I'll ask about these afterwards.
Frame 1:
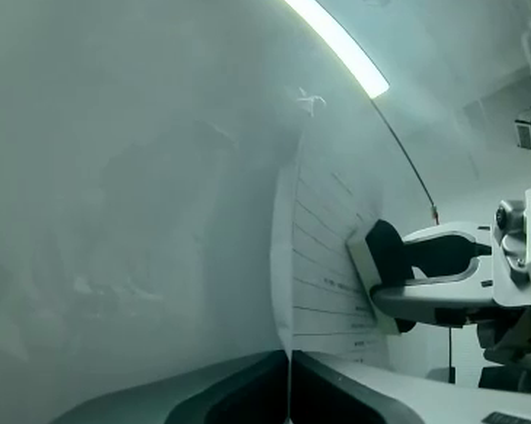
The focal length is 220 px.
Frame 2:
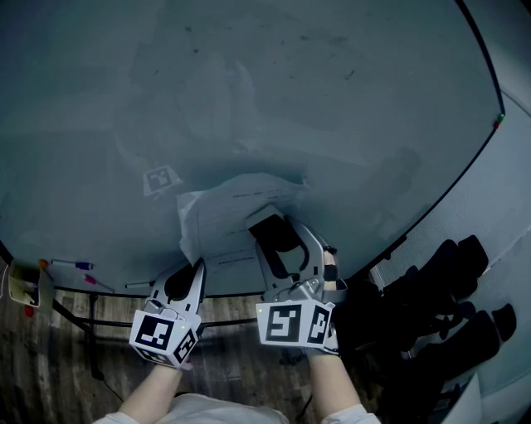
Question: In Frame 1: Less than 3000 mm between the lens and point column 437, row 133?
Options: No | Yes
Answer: Yes

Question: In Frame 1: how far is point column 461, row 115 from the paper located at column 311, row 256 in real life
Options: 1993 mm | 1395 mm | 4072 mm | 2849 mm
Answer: 2849 mm

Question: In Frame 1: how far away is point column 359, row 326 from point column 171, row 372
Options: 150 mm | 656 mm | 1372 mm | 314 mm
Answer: 150 mm

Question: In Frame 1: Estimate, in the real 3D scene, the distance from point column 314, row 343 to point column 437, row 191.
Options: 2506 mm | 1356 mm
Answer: 2506 mm

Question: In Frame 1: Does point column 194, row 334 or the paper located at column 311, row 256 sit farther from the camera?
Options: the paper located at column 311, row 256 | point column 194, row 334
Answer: the paper located at column 311, row 256

